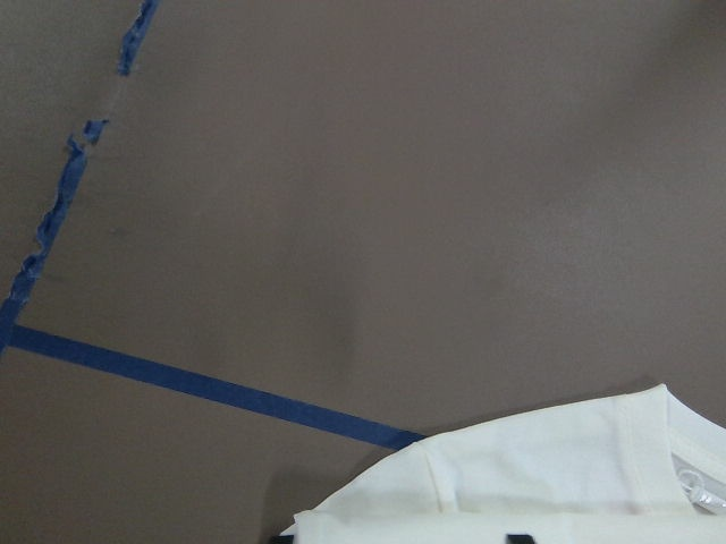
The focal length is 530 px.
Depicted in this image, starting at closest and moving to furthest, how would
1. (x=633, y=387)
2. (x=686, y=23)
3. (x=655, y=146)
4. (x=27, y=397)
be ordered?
(x=27, y=397)
(x=633, y=387)
(x=655, y=146)
(x=686, y=23)

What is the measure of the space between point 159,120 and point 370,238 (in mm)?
126

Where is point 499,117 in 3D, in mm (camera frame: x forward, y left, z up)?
(298, -77, 89)

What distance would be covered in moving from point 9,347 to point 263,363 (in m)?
0.114

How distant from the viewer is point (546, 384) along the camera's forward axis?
0.264 meters

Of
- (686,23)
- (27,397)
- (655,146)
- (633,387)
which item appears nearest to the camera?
(27,397)

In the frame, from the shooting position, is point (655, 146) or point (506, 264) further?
point (655, 146)

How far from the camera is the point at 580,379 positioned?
266 mm

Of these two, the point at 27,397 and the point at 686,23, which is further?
the point at 686,23

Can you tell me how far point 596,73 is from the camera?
314 millimetres

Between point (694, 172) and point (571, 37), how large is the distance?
0.355 feet

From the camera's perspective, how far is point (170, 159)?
0.270 meters

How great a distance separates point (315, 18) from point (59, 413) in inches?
9.58

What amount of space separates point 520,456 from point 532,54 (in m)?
0.226

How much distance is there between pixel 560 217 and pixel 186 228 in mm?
197

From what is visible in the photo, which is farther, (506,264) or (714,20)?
(714,20)

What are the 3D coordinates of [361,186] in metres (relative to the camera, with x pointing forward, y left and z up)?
(0.278, 0.001, 0.047)

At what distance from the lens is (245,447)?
0.239 metres

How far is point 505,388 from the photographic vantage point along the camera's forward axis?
26.0cm

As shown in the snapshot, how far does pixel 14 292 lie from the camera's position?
243 millimetres

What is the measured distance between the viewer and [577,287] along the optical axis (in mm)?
278

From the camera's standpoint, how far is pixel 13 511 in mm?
222

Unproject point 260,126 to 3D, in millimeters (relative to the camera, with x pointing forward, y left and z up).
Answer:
(280, 55, 79)
